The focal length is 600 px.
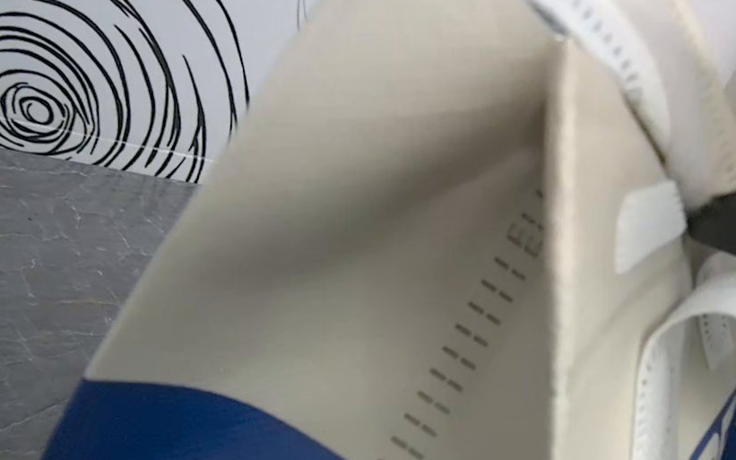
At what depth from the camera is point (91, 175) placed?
21.92 inches

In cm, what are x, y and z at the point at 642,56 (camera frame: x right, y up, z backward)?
(4.3, 2.6, -9.1)

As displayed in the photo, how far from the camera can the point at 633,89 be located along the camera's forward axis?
92 mm

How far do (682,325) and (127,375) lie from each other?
0.098 meters

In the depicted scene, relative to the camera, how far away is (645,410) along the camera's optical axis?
95 millimetres

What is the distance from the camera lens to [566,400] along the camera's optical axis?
7.6 cm

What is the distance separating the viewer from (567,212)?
0.076 meters

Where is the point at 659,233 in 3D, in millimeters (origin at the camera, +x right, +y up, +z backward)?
(51, 0, -99)

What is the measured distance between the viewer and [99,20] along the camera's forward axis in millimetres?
578

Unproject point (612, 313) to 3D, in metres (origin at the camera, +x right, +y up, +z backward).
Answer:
(0.037, -0.011, -0.086)

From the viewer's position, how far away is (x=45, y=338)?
395 mm

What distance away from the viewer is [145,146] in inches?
24.56

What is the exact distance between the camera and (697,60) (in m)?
0.096

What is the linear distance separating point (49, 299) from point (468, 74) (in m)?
0.391

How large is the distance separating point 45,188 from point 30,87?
9.8 cm

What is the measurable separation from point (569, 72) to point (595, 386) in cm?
4.1
